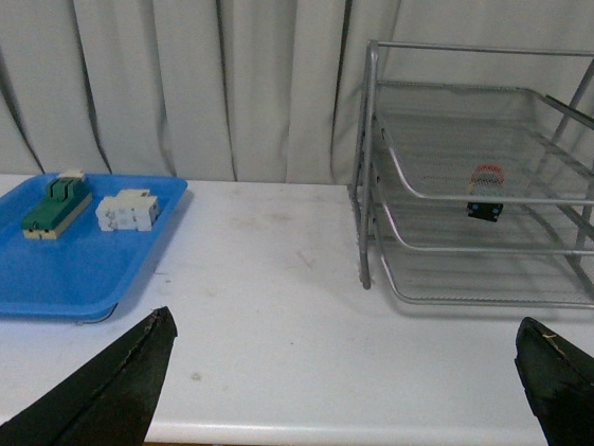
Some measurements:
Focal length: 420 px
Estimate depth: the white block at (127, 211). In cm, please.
60.8 cm
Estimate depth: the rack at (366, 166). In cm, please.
52.6 cm
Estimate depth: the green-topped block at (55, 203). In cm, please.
63.7 cm
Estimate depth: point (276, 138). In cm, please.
70.9 cm
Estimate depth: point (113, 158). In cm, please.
72.4 cm
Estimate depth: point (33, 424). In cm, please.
6.4 cm
